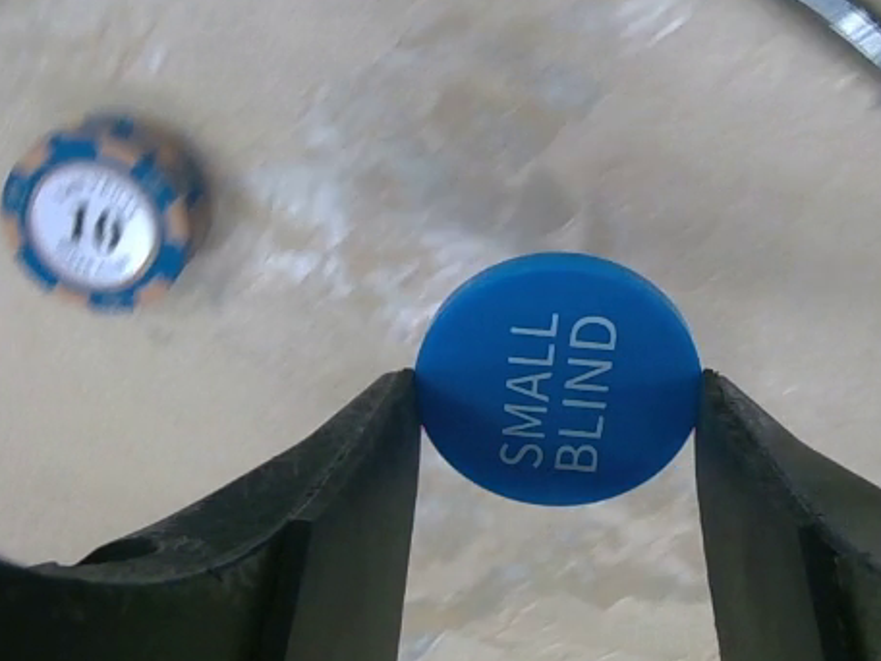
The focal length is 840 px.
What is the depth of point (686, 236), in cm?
20.5
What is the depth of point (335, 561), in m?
0.081
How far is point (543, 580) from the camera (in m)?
0.241
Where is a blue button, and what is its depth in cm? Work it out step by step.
Location: (557, 377)
Edges: (418, 378), (700, 378)
Span in the image = 700 - 418 = 282 px
Physical span ≈ 4.8 cm
Depth = focal length · physical span / span in the image = 840 · 4.8 / 282 = 14.3 cm
